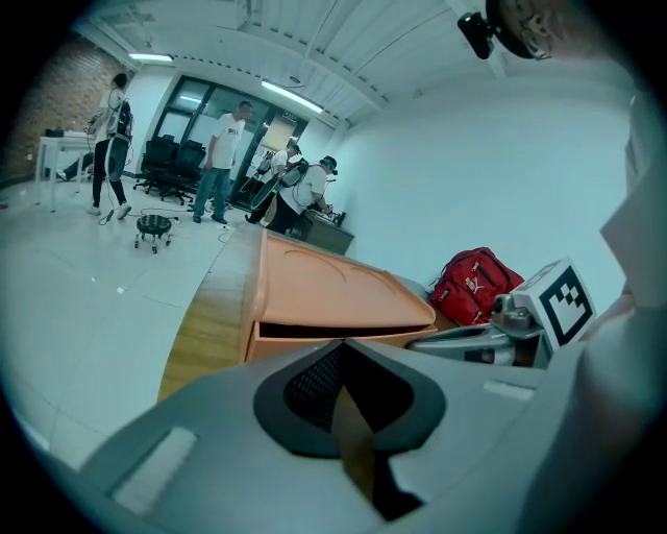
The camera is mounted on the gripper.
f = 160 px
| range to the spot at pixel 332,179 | 247 centimeters |
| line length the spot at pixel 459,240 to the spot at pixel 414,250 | 31 centimeters |
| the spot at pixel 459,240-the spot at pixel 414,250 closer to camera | The spot at pixel 459,240 |
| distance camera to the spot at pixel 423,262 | 95 centimeters |
